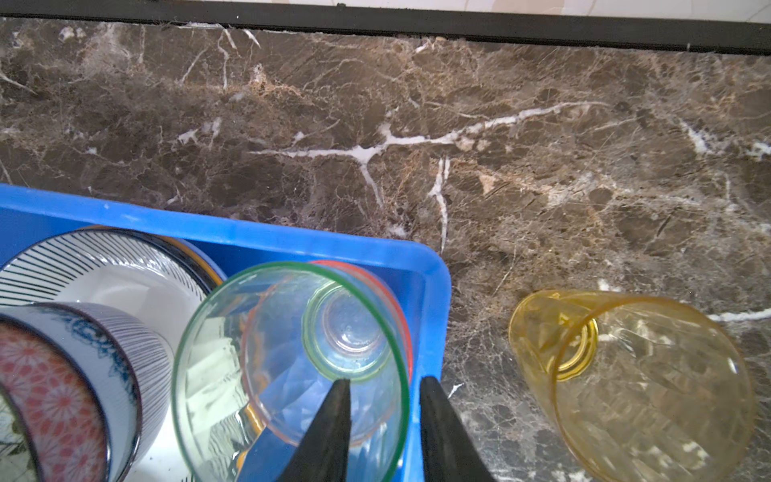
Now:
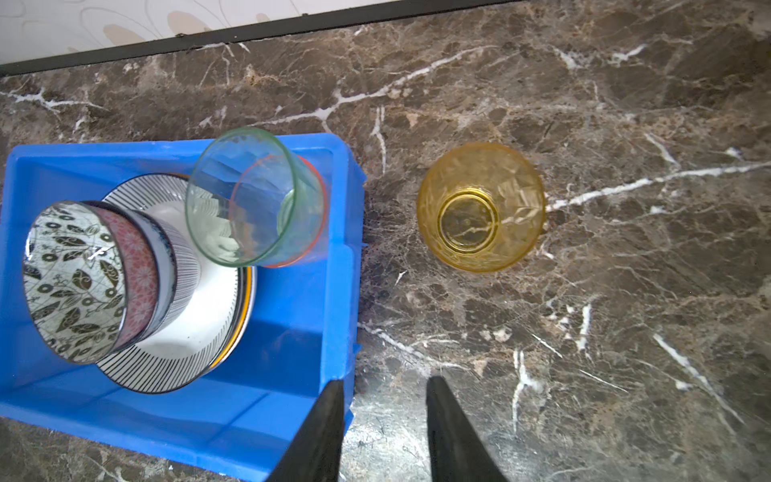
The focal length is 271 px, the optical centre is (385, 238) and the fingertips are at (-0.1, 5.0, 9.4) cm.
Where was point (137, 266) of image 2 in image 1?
[69, 452]
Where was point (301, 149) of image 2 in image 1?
[375, 263]
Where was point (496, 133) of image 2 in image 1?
[596, 221]
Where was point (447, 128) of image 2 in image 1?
[532, 203]
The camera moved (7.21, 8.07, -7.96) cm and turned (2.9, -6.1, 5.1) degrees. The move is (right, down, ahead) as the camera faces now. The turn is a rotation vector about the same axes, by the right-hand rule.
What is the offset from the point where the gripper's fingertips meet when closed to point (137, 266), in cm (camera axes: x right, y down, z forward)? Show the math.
Match in image 1: (69, 452)
Lens distortion: small
With the camera's turn undone = (69, 452) rotated by (-2.9, 6.1, -5.1) degrees = (137, 475)
Parallax in y = 475 - 266 = 209 px
Pixels from centre = 475 - 238 = 237 px
Depth = (focal length × move down - pixels from centre × move ahead) / parallax = (271 × 8.07 - 237 × (-7.96)) / 209 = (2186.97 - (-1886.52)) / 209 = 4073.49 / 209 = 19.5 cm
Right of the camera = (x - centre x) × depth / focal length = (137 - 385) × 19.5 / 271 = -17.8 cm
Down from the camera = (y - centre y) × depth / focal length = (266 - 238) × 19.5 / 271 = 2.0 cm
Offset = (right, down, depth) - fingertips = (-17.8, 2.0, 19.5) - (-0.1, 5.0, 9.4) = (-17.7, -3.0, 10.1) cm
Between the fingers? no
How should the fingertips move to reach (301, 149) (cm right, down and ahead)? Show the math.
Match in image 1: (375, 263)
Lens distortion: small
With the camera's turn undone = (375, 263) rotated by (-2.9, 6.1, -5.1) degrees = (407, 276)
Parallax in y = 276 - 149 = 127 px
Pixels from centre = 276 - 238 = 38 px
Depth = (focal length × move down - pixels from centre × move ahead) / parallax = (271 × 8.07 - 38 × (-7.96)) / 127 = (2186.97 - (-302.48)) / 127 = 2489.45 / 127 = 19.6 cm
Right of the camera ≈ -6.1 cm
Down from the camera ≈ -6.0 cm
Offset = (right, down, depth) - fingertips = (-6.1, -6.0, 19.6) - (-0.1, 5.0, 9.4) = (-6.0, -11.0, 10.2) cm
Between the fingers? no
